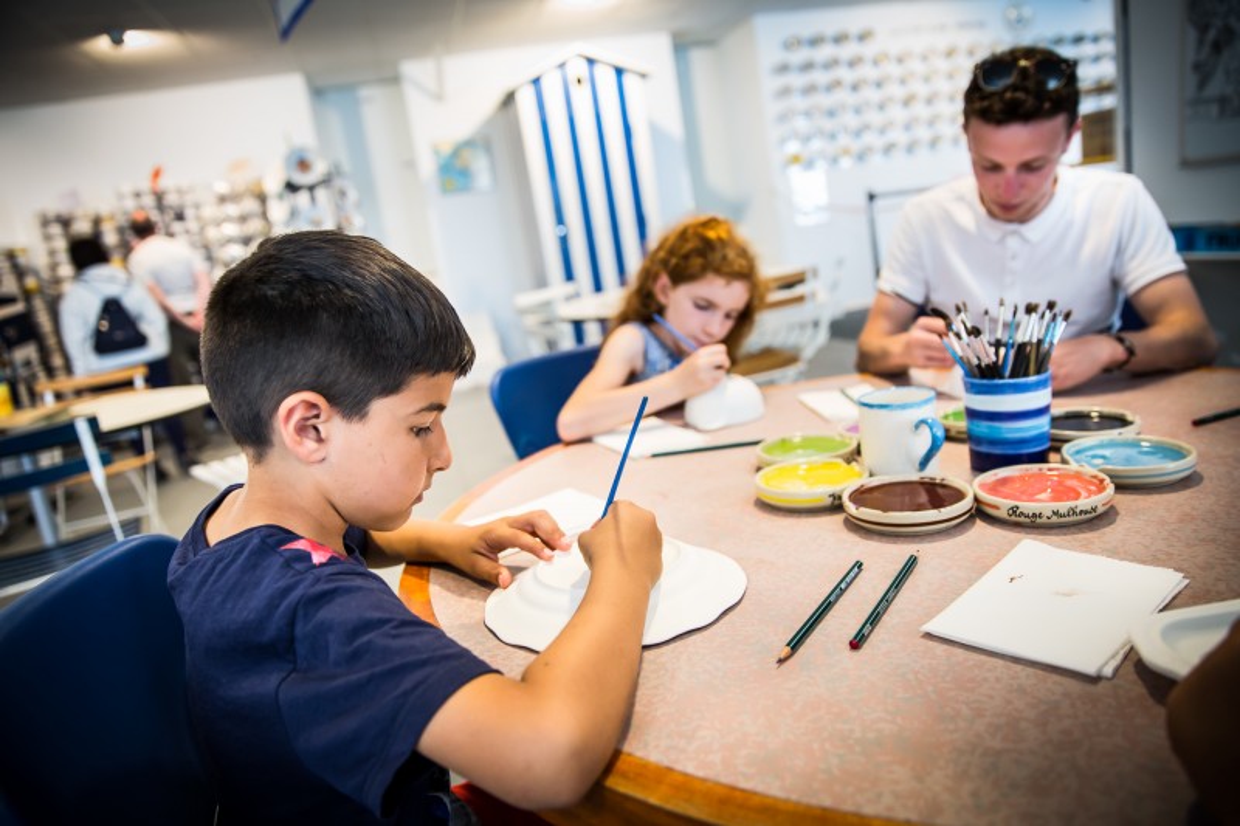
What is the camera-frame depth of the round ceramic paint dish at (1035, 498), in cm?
100.6
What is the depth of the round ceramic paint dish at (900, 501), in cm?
103.3
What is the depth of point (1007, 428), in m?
1.113
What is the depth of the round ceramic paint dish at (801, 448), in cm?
133.6
